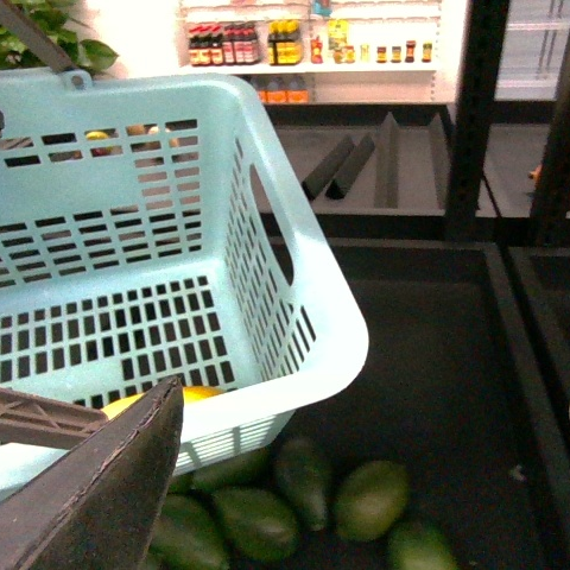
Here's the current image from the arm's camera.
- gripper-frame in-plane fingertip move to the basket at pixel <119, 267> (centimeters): left 22.5, down 14.4
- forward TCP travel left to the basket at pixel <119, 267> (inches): 13.3
